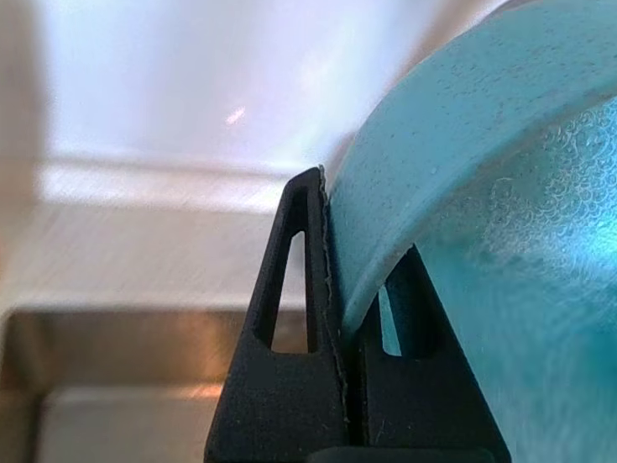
Pixel (x=293, y=60) is less than 0.2 meters from camera, true? Yes or no?
No

Give the depth of pixel (x=100, y=165) relative to the camera. I need it in metres. No need to be exact.
0.42

In this photo, does pixel (x=126, y=439) lie less than 0.9 meters from the point the shot was taken from? Yes or no?
Yes

How far does pixel (x=614, y=355) lie from the point of view of this shot in metres? No need to be exact.
0.18

Depth estimate for pixel (x=97, y=138), please. I need it in metres. No need to be exact.
0.40

